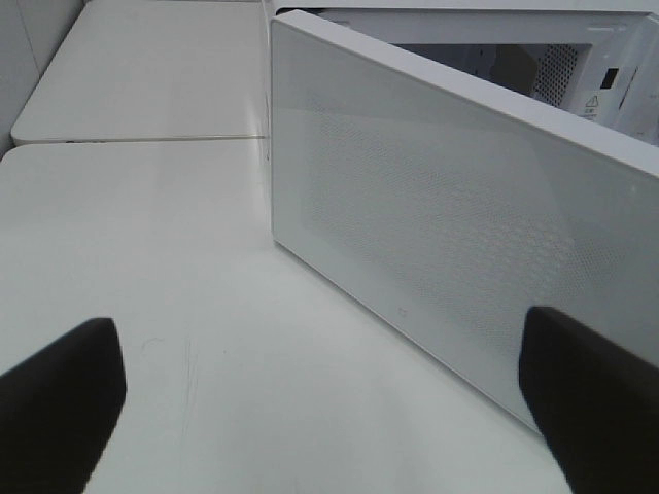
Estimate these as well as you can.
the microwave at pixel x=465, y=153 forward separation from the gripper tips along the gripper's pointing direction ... 8.8in
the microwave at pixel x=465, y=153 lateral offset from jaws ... right: 3.7in
